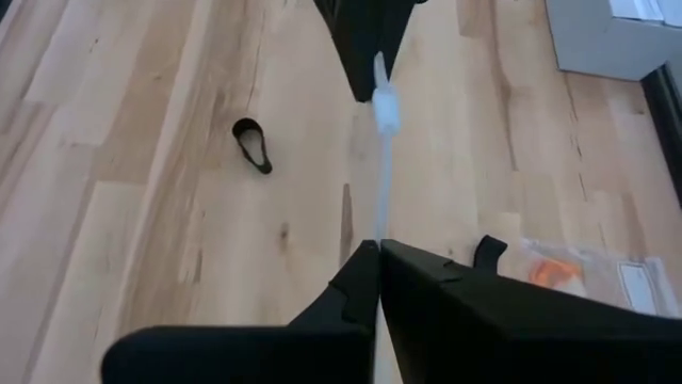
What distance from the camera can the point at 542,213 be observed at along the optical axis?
0.34 metres

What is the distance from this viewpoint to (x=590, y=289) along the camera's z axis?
1.044ft

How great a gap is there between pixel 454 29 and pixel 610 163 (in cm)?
23.3

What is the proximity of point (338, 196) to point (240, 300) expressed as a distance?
12.4 cm

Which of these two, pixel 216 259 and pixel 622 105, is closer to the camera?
pixel 216 259

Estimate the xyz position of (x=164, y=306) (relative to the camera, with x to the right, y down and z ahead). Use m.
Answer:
(-0.144, 0.091, 0.276)

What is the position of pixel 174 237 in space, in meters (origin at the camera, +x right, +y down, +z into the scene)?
(-0.145, 0.037, 0.297)

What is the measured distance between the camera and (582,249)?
333mm

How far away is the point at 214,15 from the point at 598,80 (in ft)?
1.51

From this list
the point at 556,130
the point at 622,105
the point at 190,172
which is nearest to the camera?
the point at 190,172

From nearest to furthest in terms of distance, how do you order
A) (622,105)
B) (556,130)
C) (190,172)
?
1. (190,172)
2. (556,130)
3. (622,105)

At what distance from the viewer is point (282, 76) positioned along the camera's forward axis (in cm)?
36.8

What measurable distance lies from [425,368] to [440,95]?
1.149 ft

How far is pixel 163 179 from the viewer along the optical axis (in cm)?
31.4

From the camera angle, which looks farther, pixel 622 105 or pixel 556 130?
pixel 622 105

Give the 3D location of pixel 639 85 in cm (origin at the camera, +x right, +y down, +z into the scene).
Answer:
(36.3, -13.2, 41.8)

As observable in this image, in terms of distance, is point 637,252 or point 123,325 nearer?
point 123,325

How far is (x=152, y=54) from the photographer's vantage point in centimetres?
36.0

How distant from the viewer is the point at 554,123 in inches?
15.13

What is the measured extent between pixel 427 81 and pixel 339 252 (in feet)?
0.71

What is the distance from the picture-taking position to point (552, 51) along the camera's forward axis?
42.3cm

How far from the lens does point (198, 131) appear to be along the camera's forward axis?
13.16 inches

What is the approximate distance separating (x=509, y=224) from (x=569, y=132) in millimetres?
141
